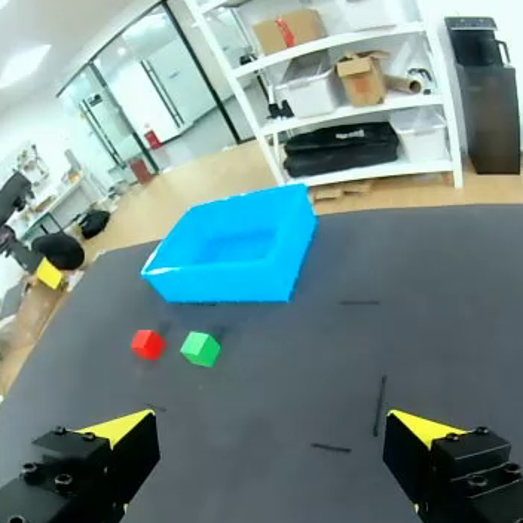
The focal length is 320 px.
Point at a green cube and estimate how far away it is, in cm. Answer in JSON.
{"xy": [201, 348], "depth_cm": 35.5}
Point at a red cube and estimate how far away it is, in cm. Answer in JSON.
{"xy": [147, 343], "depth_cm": 40.4}
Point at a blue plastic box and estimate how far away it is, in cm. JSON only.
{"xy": [234, 250], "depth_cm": 51.3}
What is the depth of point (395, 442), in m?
0.10
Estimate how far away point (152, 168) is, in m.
3.93
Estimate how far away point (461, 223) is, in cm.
36.3
